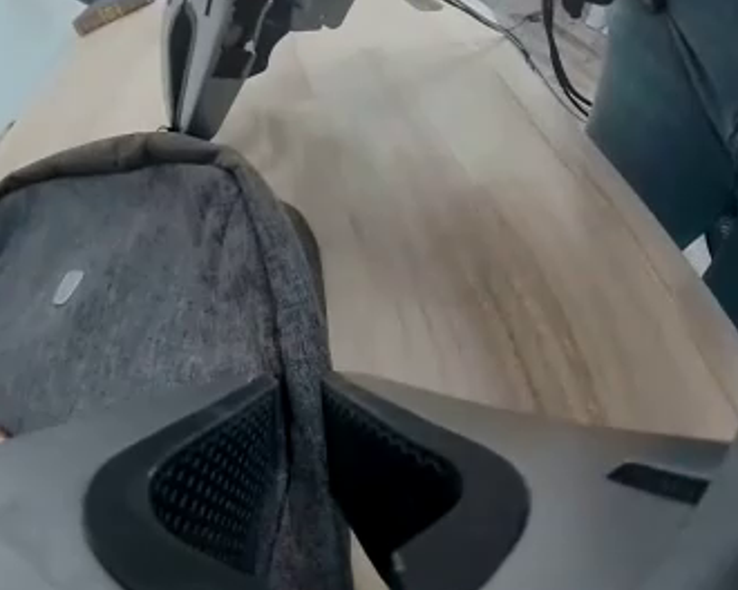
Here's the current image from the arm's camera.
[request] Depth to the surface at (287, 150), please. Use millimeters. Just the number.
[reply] 215
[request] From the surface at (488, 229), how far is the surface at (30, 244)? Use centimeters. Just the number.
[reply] 26.9
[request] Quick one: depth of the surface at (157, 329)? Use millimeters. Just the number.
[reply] 132
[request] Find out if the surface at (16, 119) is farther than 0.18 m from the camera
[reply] yes
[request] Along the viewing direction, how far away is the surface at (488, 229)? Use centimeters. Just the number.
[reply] 18.0
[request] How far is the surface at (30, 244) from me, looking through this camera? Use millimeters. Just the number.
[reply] 140
